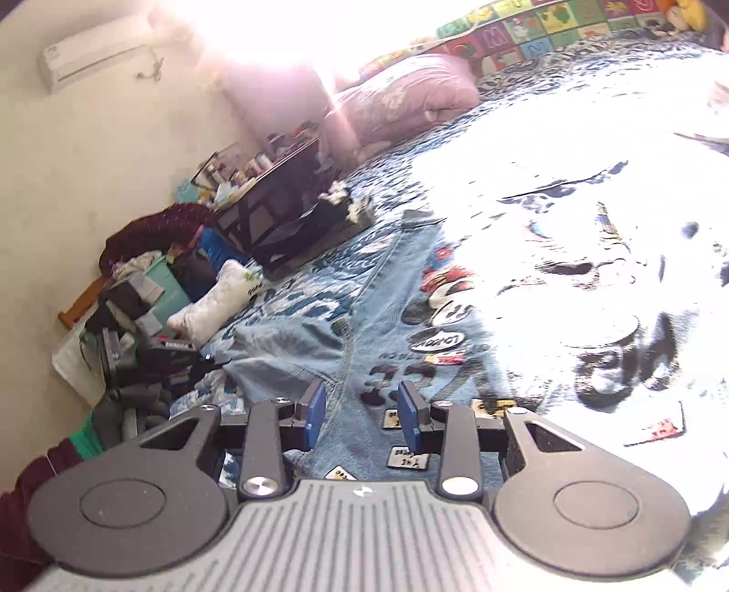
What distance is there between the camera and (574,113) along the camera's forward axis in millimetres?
538

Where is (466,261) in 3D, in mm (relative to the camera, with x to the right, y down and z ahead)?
(114, -48, 344)

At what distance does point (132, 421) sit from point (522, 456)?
0.391 m

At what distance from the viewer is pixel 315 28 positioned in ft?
4.852

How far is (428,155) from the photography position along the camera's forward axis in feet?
2.821

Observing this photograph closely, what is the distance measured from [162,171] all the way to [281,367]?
188.1cm

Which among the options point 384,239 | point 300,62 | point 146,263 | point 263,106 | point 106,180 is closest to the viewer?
point 384,239

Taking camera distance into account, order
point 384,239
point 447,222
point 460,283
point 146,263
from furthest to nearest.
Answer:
point 146,263, point 384,239, point 447,222, point 460,283

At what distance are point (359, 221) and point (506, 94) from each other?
0.988m

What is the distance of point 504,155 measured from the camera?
547 millimetres

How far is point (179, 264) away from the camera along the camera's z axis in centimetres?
131.6

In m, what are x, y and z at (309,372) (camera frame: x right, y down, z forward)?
(-0.052, 0.068, 0.349)

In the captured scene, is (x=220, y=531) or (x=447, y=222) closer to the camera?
(x=220, y=531)

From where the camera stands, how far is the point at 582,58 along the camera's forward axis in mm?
917

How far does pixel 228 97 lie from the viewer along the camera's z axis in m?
2.014

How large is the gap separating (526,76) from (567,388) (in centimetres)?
157.3

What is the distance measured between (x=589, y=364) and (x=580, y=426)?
0.043 m

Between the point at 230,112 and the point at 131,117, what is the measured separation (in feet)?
2.457

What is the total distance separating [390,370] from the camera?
0.281 m

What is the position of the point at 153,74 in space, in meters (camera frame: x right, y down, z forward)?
(-1.401, -1.587, 1.593)

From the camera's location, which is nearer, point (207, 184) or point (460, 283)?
point (460, 283)

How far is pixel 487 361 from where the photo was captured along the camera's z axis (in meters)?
0.227

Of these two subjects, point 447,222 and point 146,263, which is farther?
point 146,263
